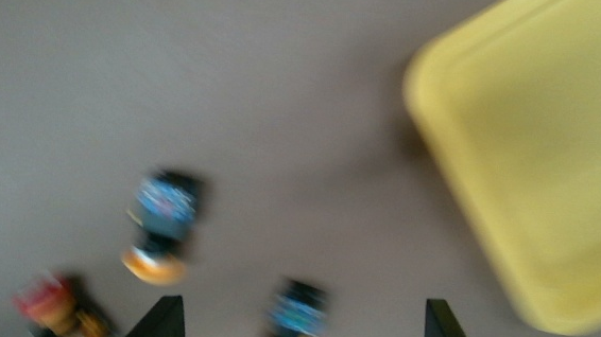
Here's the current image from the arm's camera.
Which ways, and how much each, should the gripper shift so its fingertips land on the yellow tray at (567, 146)?
Answer: Right by 18.8 cm / up by 5.1 cm / forward by 15.1 cm.
Left or right: where is the yellow buttons at (164, 220) relative to the jaws?
Answer: Left.
How far ahead of the fingertips, in the direction they point, is the yellow buttons at (164, 220)?
Answer: 15.3 cm.
